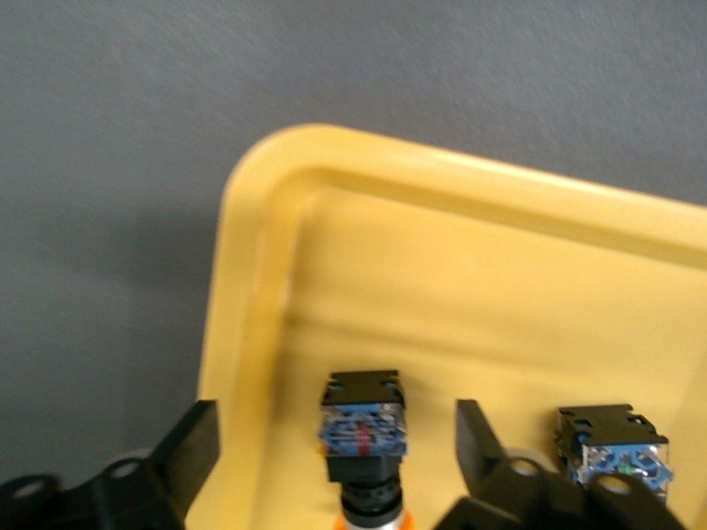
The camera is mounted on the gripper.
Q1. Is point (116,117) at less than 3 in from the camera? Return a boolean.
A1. false

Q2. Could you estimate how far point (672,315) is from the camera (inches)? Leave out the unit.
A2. 7.3

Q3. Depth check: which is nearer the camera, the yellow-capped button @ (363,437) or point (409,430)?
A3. yellow-capped button @ (363,437)

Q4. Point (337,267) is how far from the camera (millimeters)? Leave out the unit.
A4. 190

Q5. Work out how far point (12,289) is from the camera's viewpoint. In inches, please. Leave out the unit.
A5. 8.2

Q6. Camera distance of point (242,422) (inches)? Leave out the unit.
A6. 7.6

